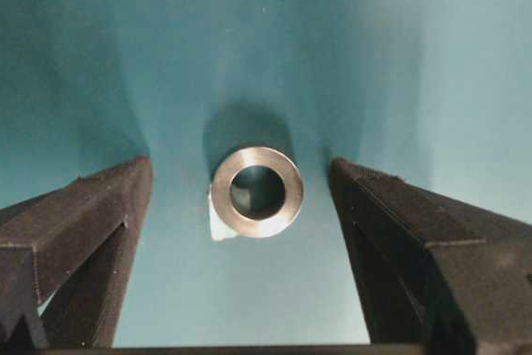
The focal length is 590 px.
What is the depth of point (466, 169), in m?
0.157
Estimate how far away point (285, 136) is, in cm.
15.2
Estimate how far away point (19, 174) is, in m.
0.150
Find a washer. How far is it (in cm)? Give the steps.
Pixel: (258, 156)
Edges: (225, 159), (290, 223)
Apparent span = √((290 - 225)² + (223 - 159)²) = 91 px
True span ≈ 2.4 cm
Depth = focal length · true span / apparent span = 590 · 2.4 / 91 = 15.6 cm
